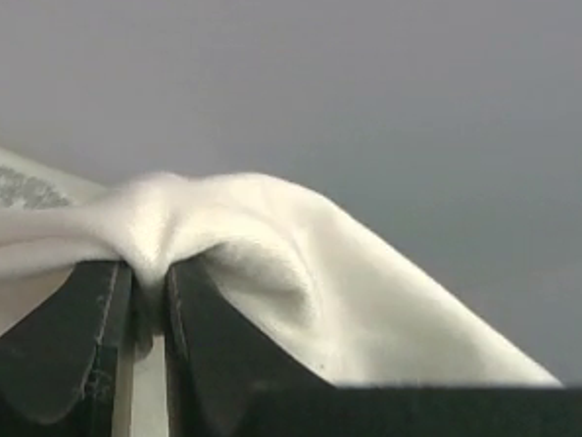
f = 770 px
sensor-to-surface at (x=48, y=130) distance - 63.7 cm
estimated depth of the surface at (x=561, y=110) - 65.7 cm
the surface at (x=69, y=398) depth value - 6.8 cm
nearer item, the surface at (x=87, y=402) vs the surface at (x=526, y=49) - the surface at (x=87, y=402)
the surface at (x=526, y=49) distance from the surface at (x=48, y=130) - 38.2 cm
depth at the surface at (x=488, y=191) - 78.5 cm
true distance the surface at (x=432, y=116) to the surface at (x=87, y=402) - 60.2 cm
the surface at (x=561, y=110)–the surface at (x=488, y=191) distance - 14.4 cm
